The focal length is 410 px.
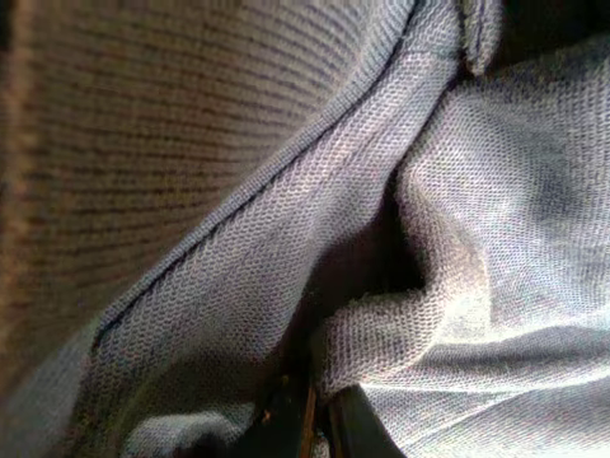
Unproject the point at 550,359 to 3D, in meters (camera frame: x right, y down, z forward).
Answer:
(0.075, 0.040, 0.122)

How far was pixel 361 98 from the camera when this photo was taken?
78 mm

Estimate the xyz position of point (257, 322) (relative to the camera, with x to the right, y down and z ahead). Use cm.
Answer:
(-1.0, 2.0, 8.9)

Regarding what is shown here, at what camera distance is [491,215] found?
0.10m

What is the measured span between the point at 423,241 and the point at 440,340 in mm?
32

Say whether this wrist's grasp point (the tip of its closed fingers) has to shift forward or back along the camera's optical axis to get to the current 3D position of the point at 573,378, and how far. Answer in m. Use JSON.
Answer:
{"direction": "forward", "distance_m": 0.029}

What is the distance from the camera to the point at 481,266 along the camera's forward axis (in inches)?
3.82

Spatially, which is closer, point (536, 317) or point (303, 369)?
point (303, 369)

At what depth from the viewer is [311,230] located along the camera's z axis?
87 millimetres

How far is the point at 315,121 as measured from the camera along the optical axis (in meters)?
0.07

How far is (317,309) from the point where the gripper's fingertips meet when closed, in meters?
0.01

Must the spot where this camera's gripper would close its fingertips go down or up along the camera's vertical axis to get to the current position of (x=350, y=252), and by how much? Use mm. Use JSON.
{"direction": "up", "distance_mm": 29}

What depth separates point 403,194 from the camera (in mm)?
88

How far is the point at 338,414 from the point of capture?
6.6 centimetres

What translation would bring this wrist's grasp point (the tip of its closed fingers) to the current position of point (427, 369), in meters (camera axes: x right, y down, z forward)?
(0.029, 0.003, 0.013)

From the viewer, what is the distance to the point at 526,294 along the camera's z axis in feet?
0.34

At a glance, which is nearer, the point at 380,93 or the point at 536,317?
the point at 380,93

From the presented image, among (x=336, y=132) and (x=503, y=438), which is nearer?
(x=336, y=132)

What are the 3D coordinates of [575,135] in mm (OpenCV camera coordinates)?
(50, -17, 74)

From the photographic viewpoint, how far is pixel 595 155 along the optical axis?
0.246 feet

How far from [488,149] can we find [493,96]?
0.01 meters

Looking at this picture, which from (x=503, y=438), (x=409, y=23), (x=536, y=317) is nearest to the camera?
(x=409, y=23)

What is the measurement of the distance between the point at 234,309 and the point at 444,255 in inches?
1.80

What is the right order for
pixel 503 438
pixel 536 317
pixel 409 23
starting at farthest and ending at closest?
pixel 503 438 → pixel 536 317 → pixel 409 23

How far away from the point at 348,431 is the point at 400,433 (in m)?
0.07
